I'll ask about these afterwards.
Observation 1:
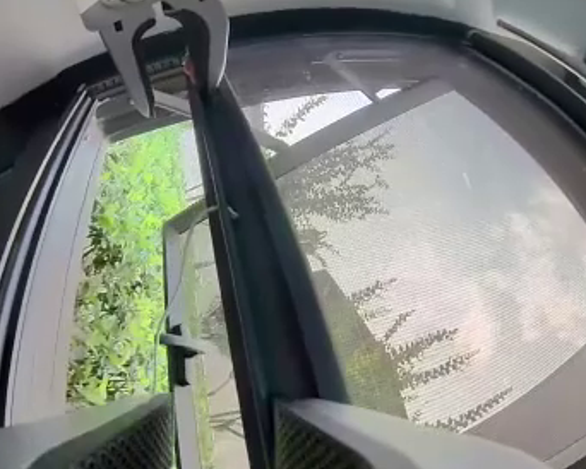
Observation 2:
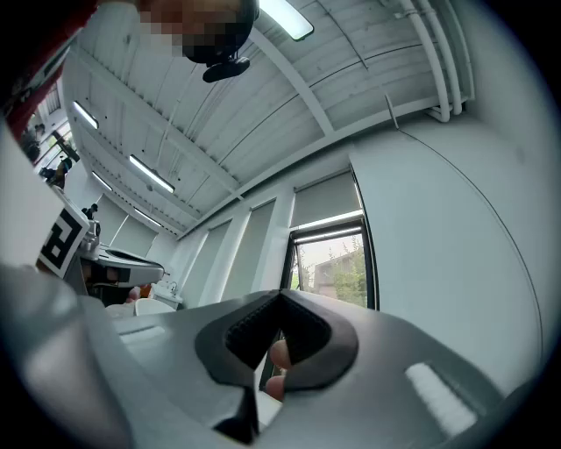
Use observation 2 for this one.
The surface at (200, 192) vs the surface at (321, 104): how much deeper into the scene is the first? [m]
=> 1.544 metres
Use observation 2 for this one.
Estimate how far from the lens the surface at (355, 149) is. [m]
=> 1.082 metres
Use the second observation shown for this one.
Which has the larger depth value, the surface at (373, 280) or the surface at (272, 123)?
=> The surface at (272, 123)
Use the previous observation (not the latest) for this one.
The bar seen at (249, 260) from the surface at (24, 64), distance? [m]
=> 0.511 metres
